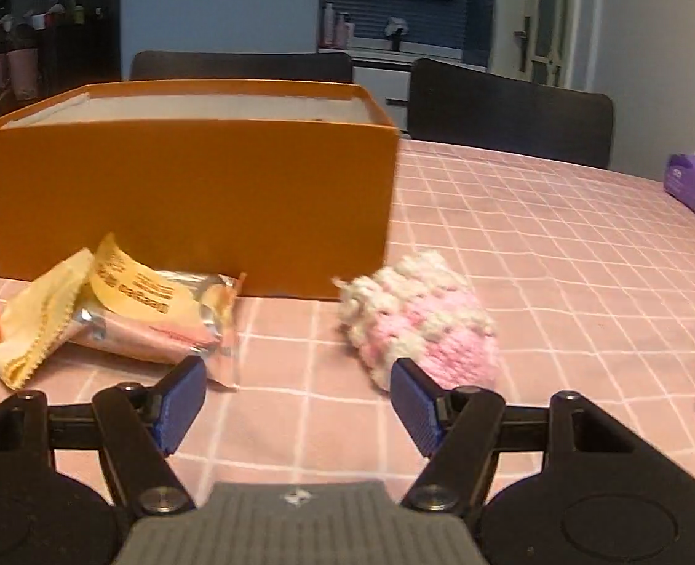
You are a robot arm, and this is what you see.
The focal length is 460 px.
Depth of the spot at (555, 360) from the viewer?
26.5 centimeters
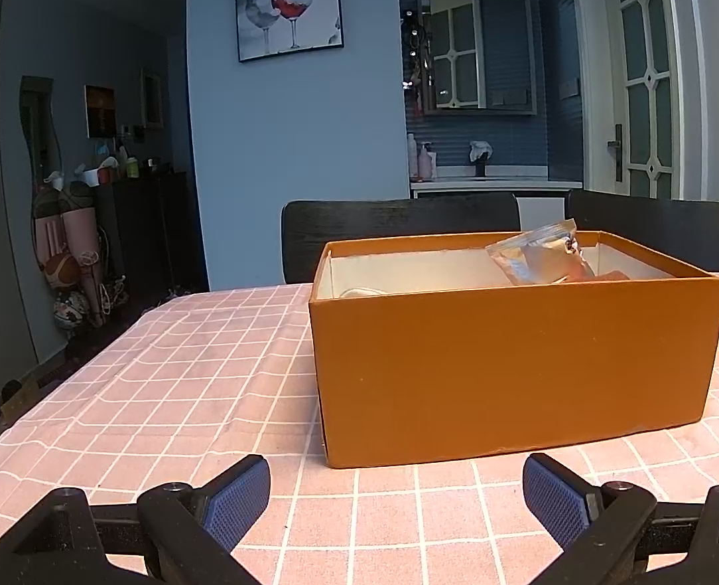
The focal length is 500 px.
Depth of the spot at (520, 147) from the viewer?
246.5 centimeters
